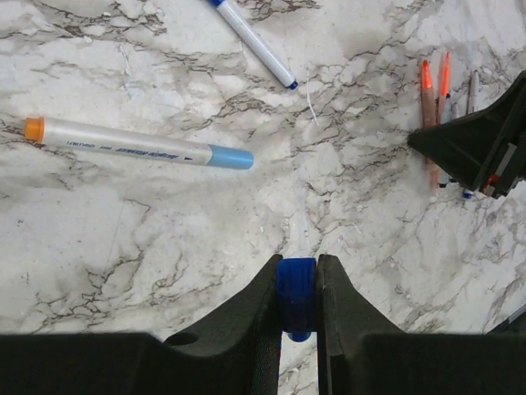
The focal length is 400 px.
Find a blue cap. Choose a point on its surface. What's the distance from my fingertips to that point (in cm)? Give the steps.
Where the fingertips would meet: at (302, 263), depth: about 14.9 cm
Blue cap: at (228, 158), depth: about 25.0 cm
Ahead = object depth - fingertip depth = 25.0 - 14.9 = 10.1 cm
Right of the fingertips: about -5.2 cm
Down from the fingertips: about -5.4 cm
Distance = sqrt(ahead^2 + right^2 + down^2) = sqrt(10.1^2 + (-5.2)^2 + (-5.4)^2) = 12.6 cm
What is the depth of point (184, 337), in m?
0.073
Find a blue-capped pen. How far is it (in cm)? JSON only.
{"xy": [263, 49], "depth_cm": 26.1}
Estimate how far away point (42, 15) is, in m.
0.190
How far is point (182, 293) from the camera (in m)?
0.250
